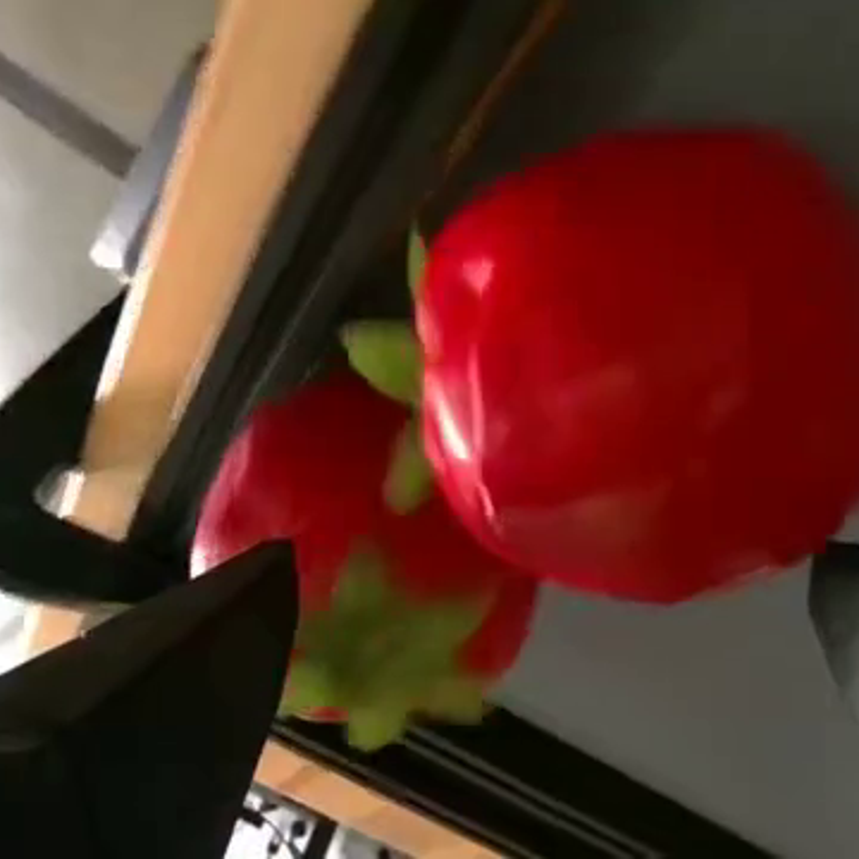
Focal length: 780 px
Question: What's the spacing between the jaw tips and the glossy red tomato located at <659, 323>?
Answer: 1.5 in

